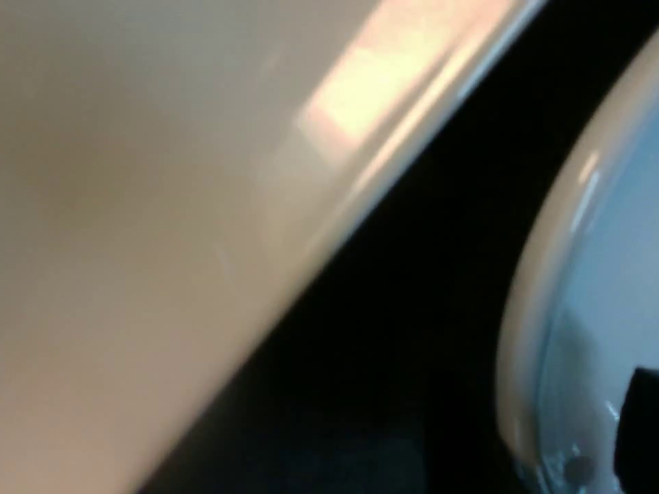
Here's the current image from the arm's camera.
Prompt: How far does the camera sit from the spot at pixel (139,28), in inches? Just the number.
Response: 2.6

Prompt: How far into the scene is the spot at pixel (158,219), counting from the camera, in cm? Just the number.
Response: 7.5

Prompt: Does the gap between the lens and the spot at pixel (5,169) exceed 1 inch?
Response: yes

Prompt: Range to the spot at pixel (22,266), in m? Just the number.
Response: 0.071

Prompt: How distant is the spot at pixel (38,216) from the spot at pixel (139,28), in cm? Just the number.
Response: 2.3

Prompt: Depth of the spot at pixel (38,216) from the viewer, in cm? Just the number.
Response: 7.0

